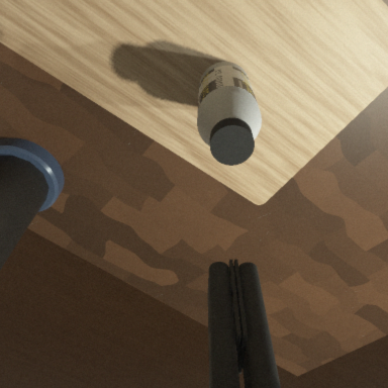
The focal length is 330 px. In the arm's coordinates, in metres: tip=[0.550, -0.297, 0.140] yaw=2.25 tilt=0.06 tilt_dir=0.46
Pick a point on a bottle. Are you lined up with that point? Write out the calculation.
Bottle: pixel (228, 113)
Where the gripper would land: (221, 145)
Gap right in the image ≈ 0.004 m
Gap up in the image ≈ 0.015 m
Image right, in the arm's axes = (cos(yaw), sin(yaw)) = (cos(2.25), sin(2.25)) = (-0.628, 0.778)
Image up, in the arm's axes = (-sin(yaw), cos(yaw)) = (-0.778, -0.628)
Move = gap right × image right + gap up × image up = 0.004 × (-0.628, 0.778) + 0.015 × (-0.778, -0.628) = (-0.014, -0.006) m
Target = tip + move = (0.550, -0.297) + (-0.014, -0.006) = (0.536, -0.303) m
Length of the move = √((-0.014)² + (-0.006)²) = 0.015 m
Lined up (within 0.02 m)? 0.015 < 0.02, so yes
